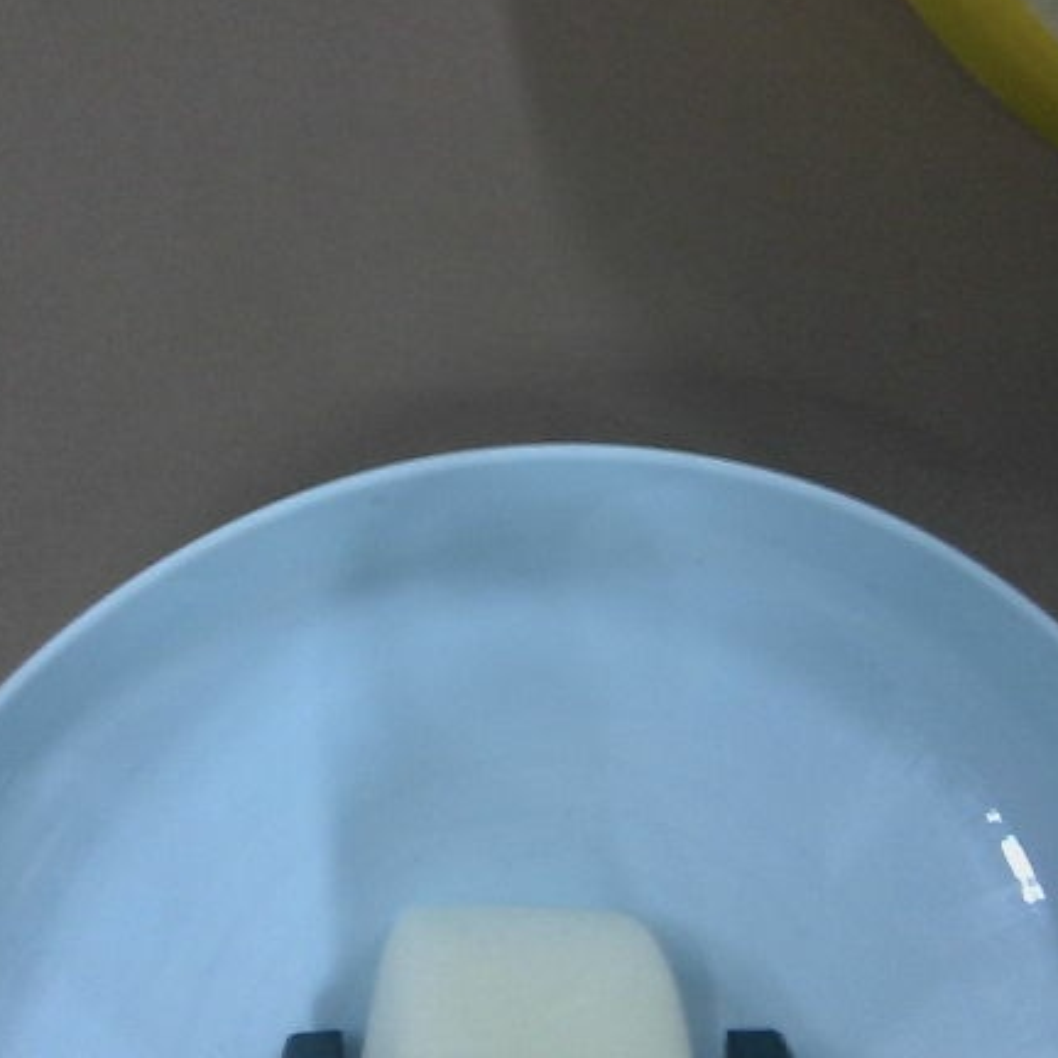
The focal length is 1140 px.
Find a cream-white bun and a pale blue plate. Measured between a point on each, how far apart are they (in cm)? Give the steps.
Cream-white bun: pixel (527, 988), depth ≈ 13.2 cm
Pale blue plate: pixel (527, 620), depth ≈ 15.0 cm
Gap in the image plane ≈ 4.1 cm
Depth gap = 15.0 - 13.2 = 1.8 cm
Total distance = sqrt(gap in the image plane^2 + depth gap^2) = sqrt(4.1^2 + 1.8^2) = 4.5 cm
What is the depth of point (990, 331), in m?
0.160
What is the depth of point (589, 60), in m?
0.157
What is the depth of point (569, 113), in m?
0.157
